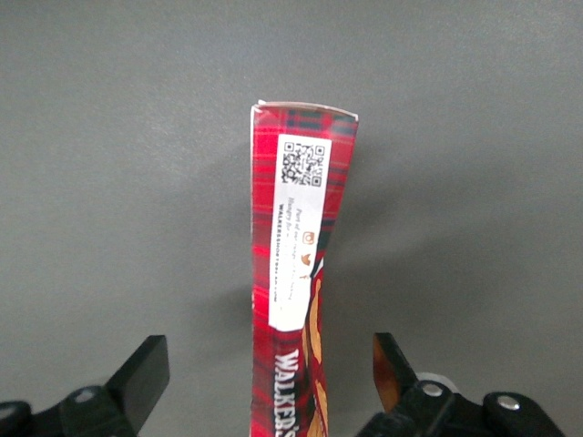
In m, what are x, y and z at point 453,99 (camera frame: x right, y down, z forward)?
(0.102, -0.080, 0.226)

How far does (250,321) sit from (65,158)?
163mm

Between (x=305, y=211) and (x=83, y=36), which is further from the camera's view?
(x=83, y=36)

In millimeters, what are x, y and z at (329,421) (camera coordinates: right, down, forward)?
(27, 150, 266)

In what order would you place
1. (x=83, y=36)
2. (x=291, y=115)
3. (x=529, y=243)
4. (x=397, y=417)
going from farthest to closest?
(x=529, y=243) > (x=83, y=36) > (x=291, y=115) > (x=397, y=417)

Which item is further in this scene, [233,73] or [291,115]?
[233,73]

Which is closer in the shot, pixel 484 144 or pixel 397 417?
pixel 397 417

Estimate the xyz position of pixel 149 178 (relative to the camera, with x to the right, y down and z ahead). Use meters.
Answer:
(-0.094, -0.029, 0.230)

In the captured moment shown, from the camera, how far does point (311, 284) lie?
14.4 centimetres

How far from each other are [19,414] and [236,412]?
7.59 inches

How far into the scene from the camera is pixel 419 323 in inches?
9.96

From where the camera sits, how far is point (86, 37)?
0.214 meters

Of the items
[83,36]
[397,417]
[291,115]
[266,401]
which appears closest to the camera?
[397,417]

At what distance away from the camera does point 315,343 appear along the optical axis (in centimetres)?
19.2

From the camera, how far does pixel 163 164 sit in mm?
229

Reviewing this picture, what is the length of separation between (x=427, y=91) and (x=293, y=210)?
0.480 feet

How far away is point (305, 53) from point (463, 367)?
24.7 centimetres

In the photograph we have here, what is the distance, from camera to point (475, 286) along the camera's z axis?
24.9 centimetres

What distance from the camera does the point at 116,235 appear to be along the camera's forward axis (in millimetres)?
236

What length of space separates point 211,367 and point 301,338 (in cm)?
13.7

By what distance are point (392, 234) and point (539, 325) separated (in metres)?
0.132

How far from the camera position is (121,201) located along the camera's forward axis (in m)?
0.232

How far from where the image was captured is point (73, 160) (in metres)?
0.227
